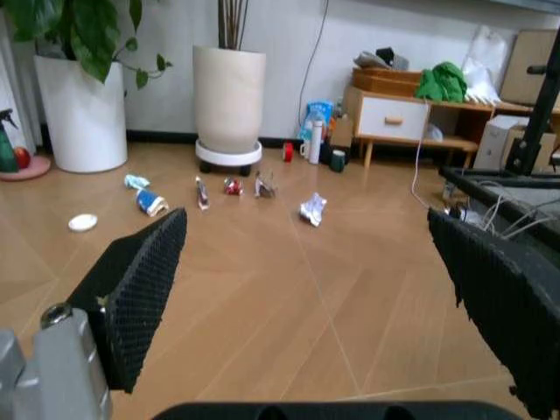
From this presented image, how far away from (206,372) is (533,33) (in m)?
2.94

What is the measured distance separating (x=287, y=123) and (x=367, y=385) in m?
1.63

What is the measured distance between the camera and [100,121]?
1.38 metres

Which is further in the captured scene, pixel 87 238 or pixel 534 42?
pixel 534 42

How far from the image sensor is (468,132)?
216.3 centimetres

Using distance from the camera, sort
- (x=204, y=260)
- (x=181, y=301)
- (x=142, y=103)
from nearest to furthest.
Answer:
(x=181, y=301) → (x=204, y=260) → (x=142, y=103)

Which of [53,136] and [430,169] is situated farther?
[430,169]

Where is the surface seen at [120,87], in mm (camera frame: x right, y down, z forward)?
(-822, -482, 1459)

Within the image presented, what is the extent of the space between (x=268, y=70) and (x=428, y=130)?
1.20 metres

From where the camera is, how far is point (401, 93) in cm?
187.5

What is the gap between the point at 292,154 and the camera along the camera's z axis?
6.154 ft

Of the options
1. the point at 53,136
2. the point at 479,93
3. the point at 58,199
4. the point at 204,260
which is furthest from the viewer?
the point at 479,93

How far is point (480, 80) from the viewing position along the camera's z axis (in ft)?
7.07

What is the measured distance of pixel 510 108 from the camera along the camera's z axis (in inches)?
78.93

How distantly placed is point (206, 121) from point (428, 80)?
1571mm

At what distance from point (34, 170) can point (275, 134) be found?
1412mm

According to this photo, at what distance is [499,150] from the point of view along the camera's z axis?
73.36 inches

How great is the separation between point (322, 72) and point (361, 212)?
980mm

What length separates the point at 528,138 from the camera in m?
1.54

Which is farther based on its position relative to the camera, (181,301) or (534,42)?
(534,42)

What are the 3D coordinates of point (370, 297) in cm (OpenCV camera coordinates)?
(31.1, 21.6, 92.3)

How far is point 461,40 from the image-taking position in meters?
2.16

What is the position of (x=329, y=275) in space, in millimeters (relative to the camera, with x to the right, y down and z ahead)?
(187, 172, 990)
